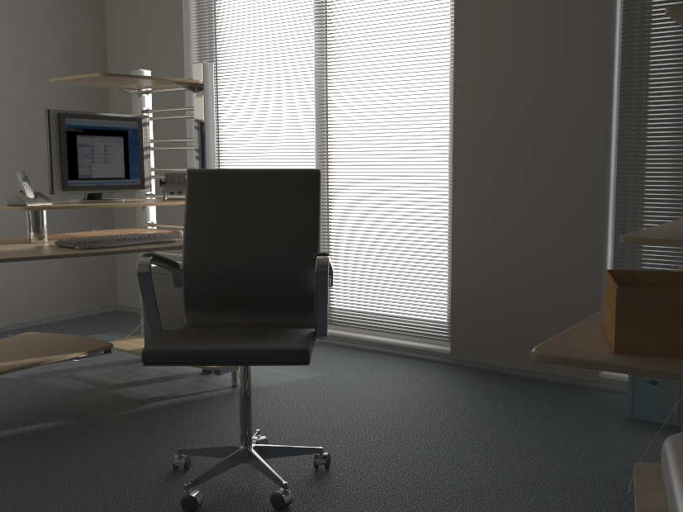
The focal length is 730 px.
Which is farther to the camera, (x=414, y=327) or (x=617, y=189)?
(x=414, y=327)

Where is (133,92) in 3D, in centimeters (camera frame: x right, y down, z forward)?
(-108, -85, 386)

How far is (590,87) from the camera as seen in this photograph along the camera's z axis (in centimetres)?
335

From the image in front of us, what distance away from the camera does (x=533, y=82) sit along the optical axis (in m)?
3.51

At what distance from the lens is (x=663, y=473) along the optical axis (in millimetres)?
1619

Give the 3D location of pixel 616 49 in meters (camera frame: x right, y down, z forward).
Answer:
(1.28, -0.96, 3.35)

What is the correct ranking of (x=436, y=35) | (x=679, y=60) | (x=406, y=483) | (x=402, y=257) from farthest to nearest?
1. (x=402, y=257)
2. (x=436, y=35)
3. (x=679, y=60)
4. (x=406, y=483)

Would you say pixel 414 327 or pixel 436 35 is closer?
pixel 436 35

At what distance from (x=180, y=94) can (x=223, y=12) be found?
61cm

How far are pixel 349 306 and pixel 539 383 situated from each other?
4.20 ft

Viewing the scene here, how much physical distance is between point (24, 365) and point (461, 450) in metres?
1.73

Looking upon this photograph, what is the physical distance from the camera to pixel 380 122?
162 inches

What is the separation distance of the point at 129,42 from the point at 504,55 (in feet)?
9.34

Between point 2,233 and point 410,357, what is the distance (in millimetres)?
2771

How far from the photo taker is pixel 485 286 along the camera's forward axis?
3.77m

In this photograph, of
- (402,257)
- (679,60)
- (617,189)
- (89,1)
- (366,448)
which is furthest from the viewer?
(89,1)

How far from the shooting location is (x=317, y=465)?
102 inches

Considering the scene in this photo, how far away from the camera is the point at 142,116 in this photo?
11.9 feet

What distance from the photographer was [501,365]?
376 cm

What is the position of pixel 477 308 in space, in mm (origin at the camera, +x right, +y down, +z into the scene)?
(713, 274, 3805)

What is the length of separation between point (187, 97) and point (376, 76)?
4.62 feet

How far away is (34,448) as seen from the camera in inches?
111

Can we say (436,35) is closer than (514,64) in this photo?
No
